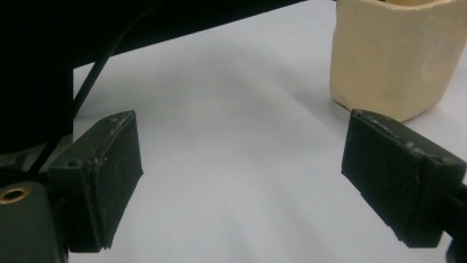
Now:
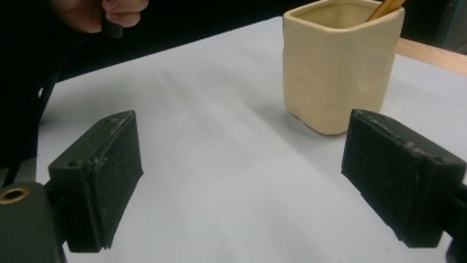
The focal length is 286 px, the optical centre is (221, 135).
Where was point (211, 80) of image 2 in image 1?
[248, 64]
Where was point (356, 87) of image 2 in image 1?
[419, 73]
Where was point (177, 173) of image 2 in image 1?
[214, 159]
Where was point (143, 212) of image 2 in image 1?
[180, 198]
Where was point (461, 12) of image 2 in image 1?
out of view
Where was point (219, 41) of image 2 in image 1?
[256, 24]
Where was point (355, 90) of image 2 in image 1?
[417, 78]
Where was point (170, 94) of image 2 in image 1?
[206, 78]
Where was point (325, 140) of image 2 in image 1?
hidden
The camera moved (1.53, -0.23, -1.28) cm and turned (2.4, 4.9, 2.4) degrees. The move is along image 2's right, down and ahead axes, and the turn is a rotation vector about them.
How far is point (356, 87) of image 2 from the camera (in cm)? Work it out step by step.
In image 1: (419, 73)
Lens distortion: small
Corrected for the turn = (419, 73) rotated by (-2.4, -4.9, -2.4) degrees = (381, 81)
Disparity in x = 381 − 356 = 25 px
Pixels from centre = 381 − 221 = 160 px
Depth = (focal length × move right − pixels from centre × move ahead) ÷ disparity = (286 × 1.53 − 160 × (-1.28)) ÷ 25 = (437.58 − (-204.8)) ÷ 25 = 642.38 ÷ 25 = 25.7 cm
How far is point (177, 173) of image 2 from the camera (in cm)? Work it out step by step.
In image 1: (214, 159)
Lens distortion: small
Corrected for the turn = (214, 159) rotated by (-2.4, -4.9, -2.4) degrees = (191, 172)
Disparity in x = 191 − 177 = 14 px
Pixels from centre = 191 − 221 = -30 px
Depth = (focal length × move right − pixels from centre × move ahead) ÷ disparity = (286 × 1.53 − (-30) × (-1.28)) ÷ 14 = (437.58 − 38.4) ÷ 14 = 399.18 ÷ 14 = 28.5 cm
